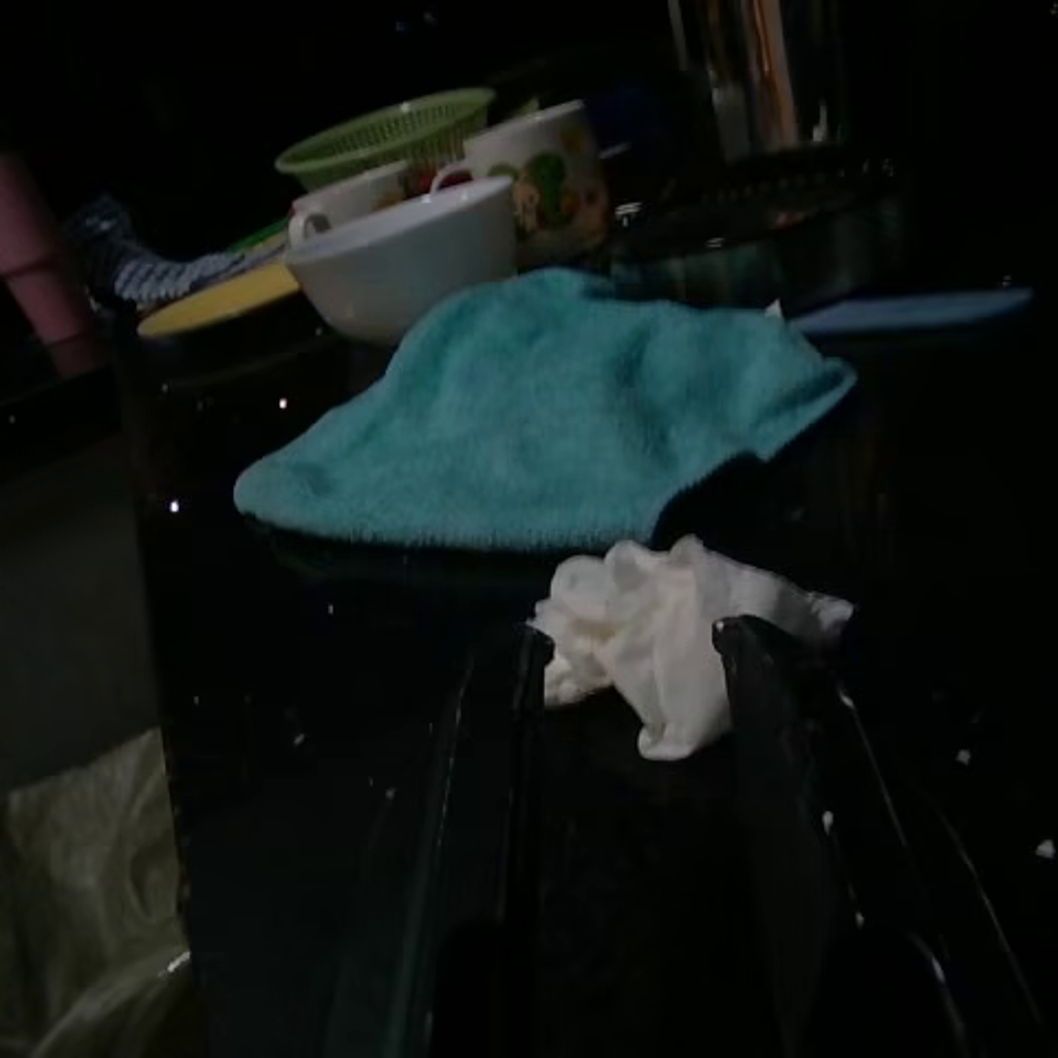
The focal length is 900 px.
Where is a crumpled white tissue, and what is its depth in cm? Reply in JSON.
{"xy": [666, 629], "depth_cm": 16.5}
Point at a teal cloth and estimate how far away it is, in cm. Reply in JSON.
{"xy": [545, 406], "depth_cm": 28.2}
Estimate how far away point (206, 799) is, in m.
0.190
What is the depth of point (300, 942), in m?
0.150
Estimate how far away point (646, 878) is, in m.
0.138
